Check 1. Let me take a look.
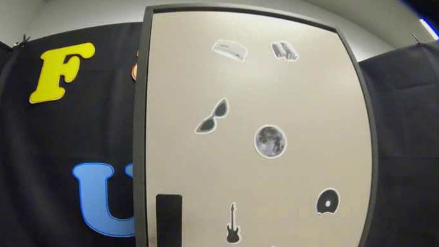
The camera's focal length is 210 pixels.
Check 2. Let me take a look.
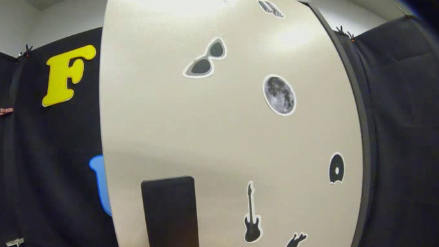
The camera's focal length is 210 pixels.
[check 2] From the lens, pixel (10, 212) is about 50.7 cm away.
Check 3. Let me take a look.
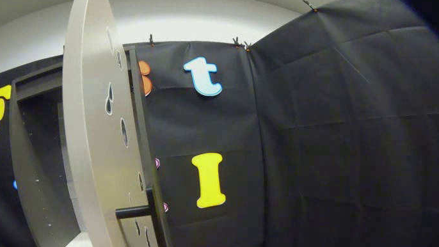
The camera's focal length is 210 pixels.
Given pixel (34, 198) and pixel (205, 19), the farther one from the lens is pixel (205, 19).
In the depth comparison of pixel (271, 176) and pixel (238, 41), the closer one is pixel (271, 176).
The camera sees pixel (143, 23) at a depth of 117.4 cm.
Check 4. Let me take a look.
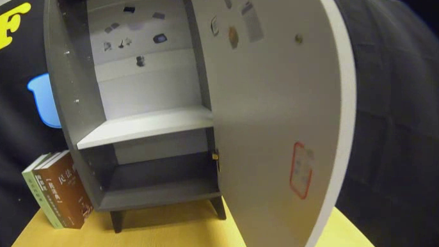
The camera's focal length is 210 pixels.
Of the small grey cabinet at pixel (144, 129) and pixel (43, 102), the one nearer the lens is the small grey cabinet at pixel (144, 129).
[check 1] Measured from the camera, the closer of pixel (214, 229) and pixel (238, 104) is pixel (214, 229).
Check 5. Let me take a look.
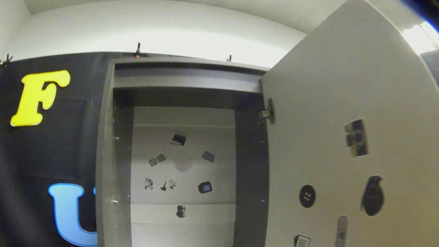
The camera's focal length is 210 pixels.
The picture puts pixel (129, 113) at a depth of 60.8 cm.
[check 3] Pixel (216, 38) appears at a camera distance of 134.9 cm.
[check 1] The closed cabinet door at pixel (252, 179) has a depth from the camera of 25.7 cm.
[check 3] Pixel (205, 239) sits 97.5 cm from the camera.
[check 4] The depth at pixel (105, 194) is 52.6 cm.
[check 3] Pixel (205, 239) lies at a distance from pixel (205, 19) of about 165.0 cm.
